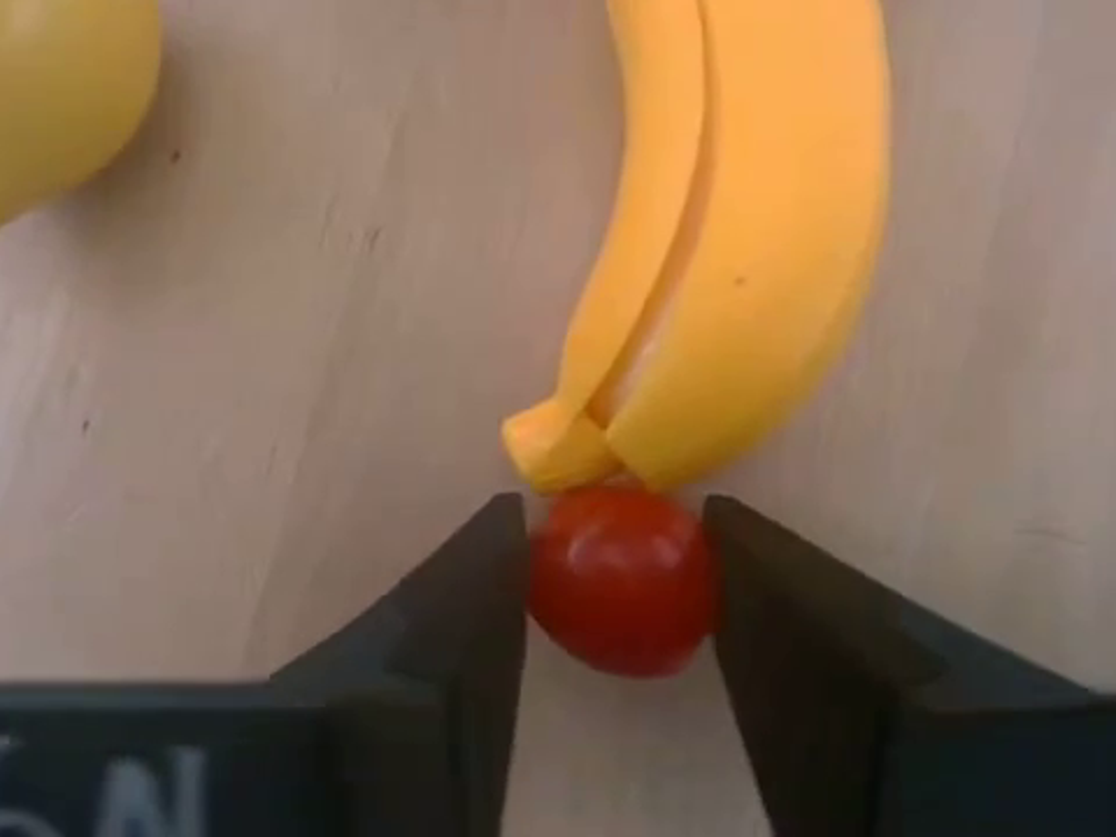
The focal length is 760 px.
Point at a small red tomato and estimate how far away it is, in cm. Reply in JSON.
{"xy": [617, 577], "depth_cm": 9.4}
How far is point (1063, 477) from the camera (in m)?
0.11
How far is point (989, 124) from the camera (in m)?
0.11
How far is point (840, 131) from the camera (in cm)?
8.6
